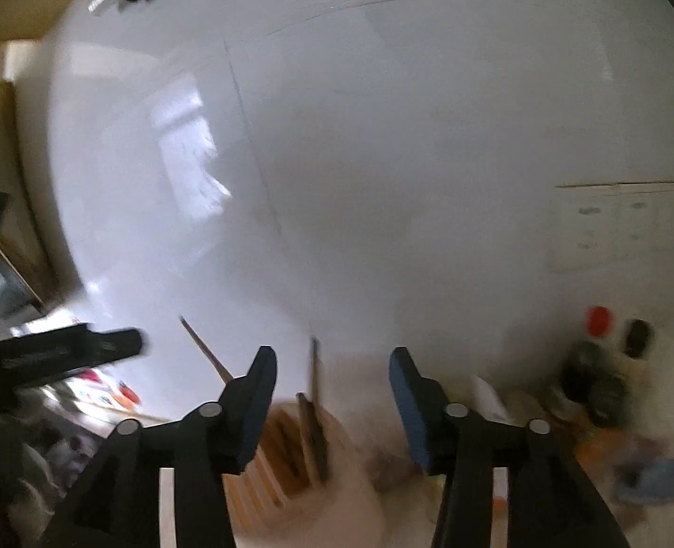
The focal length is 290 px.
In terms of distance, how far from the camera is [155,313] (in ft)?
0.925

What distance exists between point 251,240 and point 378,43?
7.15 inches

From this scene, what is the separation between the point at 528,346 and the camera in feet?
0.783

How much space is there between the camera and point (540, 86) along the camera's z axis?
143mm

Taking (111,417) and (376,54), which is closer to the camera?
(376,54)

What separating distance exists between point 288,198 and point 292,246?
0.126 feet

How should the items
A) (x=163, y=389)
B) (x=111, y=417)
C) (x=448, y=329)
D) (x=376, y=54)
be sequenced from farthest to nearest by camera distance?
(x=111, y=417) > (x=163, y=389) > (x=448, y=329) > (x=376, y=54)

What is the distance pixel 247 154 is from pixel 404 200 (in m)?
0.122

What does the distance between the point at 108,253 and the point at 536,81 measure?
443 millimetres

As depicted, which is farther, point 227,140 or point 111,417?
point 111,417

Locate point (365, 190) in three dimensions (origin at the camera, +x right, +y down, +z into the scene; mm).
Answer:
(20, -60, 202)

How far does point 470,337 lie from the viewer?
0.795ft

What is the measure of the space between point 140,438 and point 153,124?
0.800 feet

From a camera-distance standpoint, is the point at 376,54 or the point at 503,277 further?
the point at 503,277

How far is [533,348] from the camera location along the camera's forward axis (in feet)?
0.785

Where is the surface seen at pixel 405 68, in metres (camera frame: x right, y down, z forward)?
(0.047, -0.140, 0.158)

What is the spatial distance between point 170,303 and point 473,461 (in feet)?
0.993

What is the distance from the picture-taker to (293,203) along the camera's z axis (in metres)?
0.212

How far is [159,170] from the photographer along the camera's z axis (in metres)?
0.210

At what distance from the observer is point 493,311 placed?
22.8 cm

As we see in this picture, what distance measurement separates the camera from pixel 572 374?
23.4cm

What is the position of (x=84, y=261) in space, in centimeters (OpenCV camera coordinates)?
(-32.3, -1.8, 26.7)

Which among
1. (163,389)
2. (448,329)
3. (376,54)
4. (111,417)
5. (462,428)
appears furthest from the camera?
(111,417)
